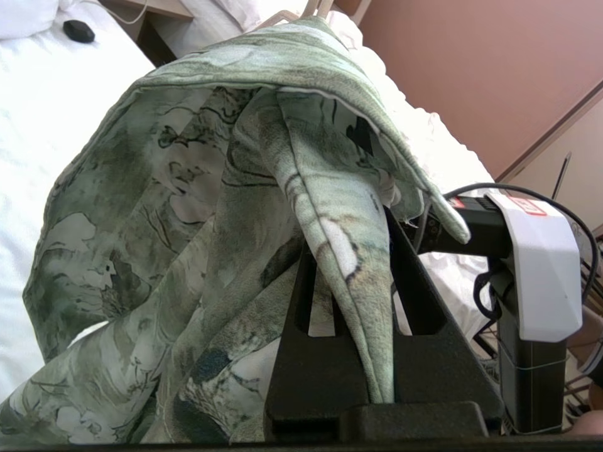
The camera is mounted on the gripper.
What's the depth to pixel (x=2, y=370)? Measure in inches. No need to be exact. ~18 in
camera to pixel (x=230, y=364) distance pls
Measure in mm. ~145 mm
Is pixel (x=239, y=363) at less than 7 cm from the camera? no
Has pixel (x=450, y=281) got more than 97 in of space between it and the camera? no
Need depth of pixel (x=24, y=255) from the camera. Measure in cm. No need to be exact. ~55 cm
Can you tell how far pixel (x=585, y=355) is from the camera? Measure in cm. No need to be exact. ~152 cm
